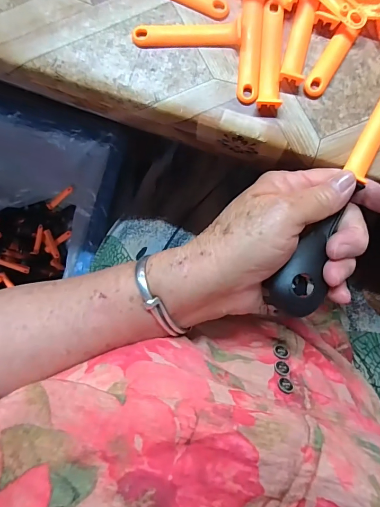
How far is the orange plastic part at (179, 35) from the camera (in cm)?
25.2
